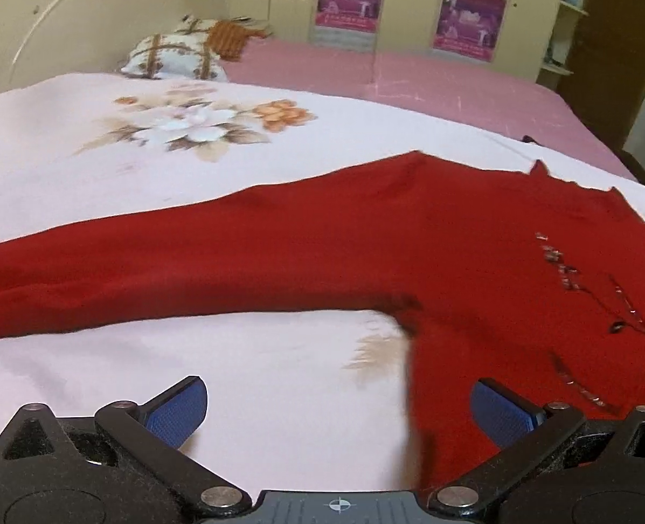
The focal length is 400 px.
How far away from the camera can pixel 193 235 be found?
256 millimetres

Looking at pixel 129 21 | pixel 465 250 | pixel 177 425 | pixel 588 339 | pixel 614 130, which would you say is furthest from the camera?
pixel 614 130

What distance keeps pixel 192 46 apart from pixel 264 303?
53.52 inches

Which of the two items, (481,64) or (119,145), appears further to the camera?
(481,64)

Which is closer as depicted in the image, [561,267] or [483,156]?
[561,267]

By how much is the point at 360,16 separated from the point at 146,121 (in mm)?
2292

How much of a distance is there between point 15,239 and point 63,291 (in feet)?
0.291

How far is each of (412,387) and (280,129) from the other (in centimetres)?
31.2

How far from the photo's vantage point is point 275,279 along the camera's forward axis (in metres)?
0.229

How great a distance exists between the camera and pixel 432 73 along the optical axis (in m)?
1.529

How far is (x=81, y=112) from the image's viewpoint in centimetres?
42.6

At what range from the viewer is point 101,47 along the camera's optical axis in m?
1.186

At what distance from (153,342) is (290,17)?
102.75 inches

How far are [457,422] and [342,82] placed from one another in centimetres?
146.9

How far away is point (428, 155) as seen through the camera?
0.384 m

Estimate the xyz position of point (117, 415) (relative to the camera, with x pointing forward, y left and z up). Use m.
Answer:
(0.086, 0.051, -0.037)

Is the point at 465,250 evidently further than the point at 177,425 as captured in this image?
Yes

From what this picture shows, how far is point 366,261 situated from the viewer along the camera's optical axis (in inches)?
9.94

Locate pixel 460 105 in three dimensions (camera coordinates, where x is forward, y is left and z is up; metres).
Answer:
(1.238, -0.458, 0.533)

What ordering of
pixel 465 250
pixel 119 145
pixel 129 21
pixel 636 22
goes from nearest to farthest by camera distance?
pixel 465 250 → pixel 119 145 → pixel 129 21 → pixel 636 22

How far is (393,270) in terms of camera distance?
25.0cm

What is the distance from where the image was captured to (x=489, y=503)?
5.7 centimetres

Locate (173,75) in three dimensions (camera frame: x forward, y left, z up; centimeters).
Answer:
(119.0, 50.1, 62.9)
